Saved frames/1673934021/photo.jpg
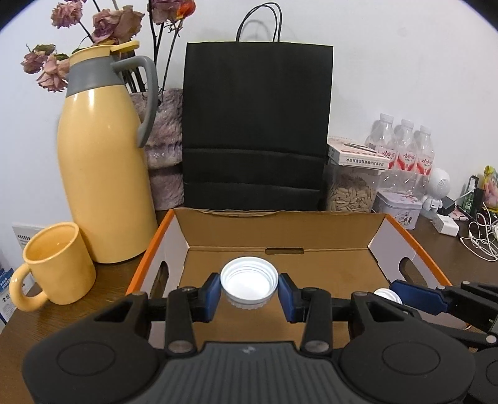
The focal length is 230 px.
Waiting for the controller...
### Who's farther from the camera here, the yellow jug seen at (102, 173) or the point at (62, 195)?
point at (62, 195)

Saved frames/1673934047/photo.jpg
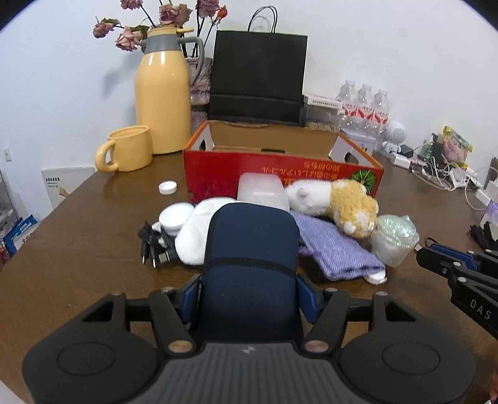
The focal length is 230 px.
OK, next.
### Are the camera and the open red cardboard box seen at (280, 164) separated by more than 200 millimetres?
yes

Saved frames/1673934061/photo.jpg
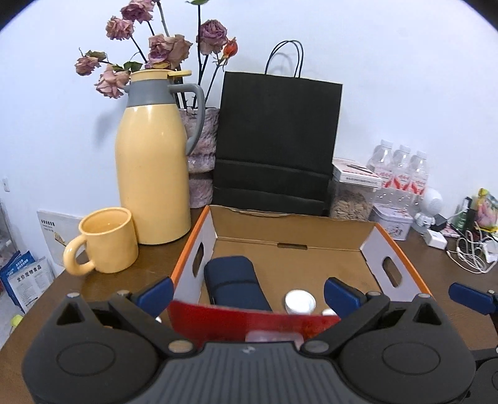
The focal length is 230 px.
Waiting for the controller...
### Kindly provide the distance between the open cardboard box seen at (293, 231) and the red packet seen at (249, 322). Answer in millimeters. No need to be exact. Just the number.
237

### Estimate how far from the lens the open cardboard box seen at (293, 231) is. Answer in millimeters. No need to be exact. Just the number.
422

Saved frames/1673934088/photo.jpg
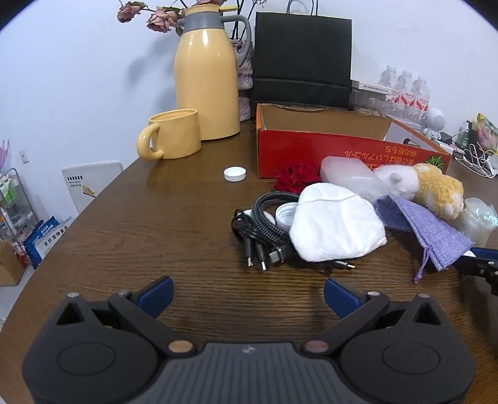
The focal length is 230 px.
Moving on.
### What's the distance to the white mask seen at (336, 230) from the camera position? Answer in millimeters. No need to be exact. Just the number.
180

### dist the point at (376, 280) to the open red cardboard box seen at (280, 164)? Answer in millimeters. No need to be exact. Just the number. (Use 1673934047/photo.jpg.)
208

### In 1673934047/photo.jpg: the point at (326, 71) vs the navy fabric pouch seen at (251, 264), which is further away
point at (326, 71)

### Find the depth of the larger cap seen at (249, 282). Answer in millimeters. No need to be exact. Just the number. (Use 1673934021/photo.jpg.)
152

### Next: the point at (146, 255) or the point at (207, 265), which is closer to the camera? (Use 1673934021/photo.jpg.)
point at (146, 255)

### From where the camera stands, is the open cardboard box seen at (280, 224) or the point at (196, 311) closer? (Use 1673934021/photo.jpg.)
point at (196, 311)

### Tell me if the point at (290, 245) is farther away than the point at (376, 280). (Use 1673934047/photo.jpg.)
no

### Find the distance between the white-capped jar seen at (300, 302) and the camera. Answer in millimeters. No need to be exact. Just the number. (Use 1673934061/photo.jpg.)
289

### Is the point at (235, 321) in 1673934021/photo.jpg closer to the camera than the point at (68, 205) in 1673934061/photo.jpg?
yes

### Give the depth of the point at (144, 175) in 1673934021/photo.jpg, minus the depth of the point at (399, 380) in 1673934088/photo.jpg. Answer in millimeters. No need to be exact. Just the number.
273

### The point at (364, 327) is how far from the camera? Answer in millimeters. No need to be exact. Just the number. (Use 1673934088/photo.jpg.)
70

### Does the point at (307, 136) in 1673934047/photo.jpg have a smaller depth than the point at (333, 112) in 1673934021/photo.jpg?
no

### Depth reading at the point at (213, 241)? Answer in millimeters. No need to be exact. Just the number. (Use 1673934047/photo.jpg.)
144

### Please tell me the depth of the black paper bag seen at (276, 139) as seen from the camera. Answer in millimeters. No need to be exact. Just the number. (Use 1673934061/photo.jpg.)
458

